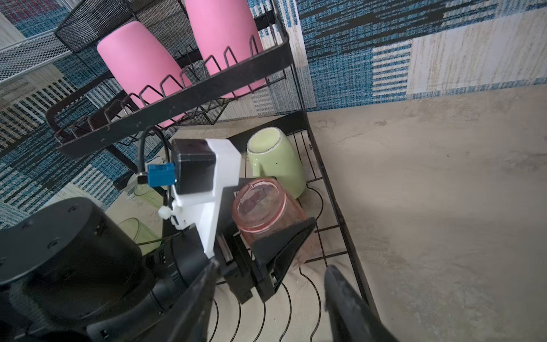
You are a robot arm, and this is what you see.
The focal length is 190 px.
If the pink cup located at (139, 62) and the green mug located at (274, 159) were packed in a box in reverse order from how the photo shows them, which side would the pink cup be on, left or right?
right
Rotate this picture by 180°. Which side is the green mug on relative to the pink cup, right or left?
left
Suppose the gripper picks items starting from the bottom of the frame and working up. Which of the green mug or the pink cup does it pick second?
the pink cup
